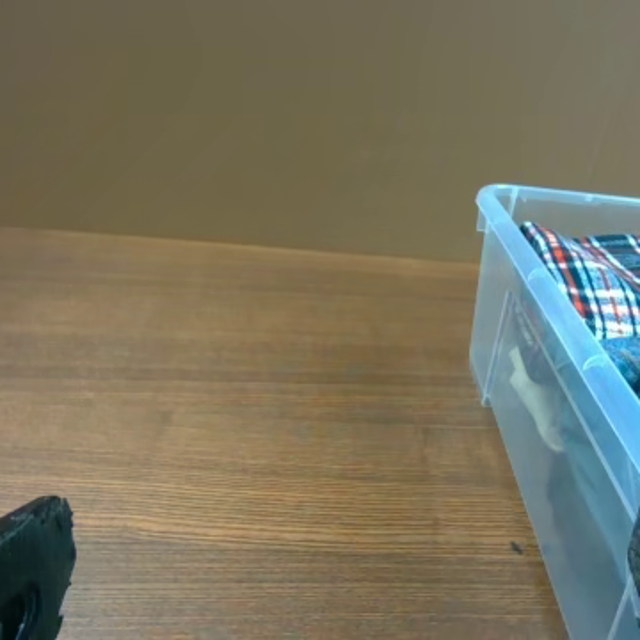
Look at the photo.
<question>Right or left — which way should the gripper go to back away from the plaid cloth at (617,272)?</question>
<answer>Left</answer>
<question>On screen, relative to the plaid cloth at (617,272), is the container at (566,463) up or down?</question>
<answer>Down</answer>
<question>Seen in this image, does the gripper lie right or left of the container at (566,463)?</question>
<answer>Left</answer>
